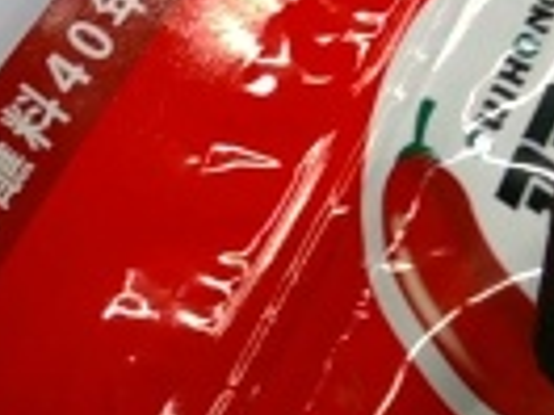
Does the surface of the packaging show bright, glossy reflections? Yes, the packaging shows bright, glossy reflections.
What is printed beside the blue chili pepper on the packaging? The chili pepper is red rather than blue, and partly visible black lettering is printed beside it.
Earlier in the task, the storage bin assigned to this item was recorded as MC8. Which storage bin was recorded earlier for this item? Bin MC8
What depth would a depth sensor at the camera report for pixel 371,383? Approx. 11.3 centimeters.
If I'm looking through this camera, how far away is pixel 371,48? Approx. 12.7 centimeters.
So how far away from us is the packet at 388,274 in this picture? Approx. 11.8 centimeters.
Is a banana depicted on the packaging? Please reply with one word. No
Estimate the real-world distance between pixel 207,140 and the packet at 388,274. Approx. 2.8 centimeters.
